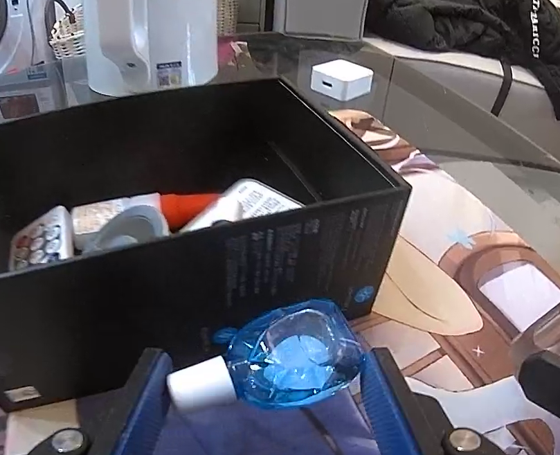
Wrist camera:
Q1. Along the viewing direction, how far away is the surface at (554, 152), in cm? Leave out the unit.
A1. 105.4

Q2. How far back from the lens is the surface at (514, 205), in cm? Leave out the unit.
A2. 29.4

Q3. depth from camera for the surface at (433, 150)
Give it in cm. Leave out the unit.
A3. 34.4

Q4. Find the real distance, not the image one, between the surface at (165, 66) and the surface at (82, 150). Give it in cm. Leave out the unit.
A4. 20.5

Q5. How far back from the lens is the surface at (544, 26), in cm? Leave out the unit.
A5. 92.0

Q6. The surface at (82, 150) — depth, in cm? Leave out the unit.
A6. 20.4

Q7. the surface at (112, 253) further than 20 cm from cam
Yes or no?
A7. No.

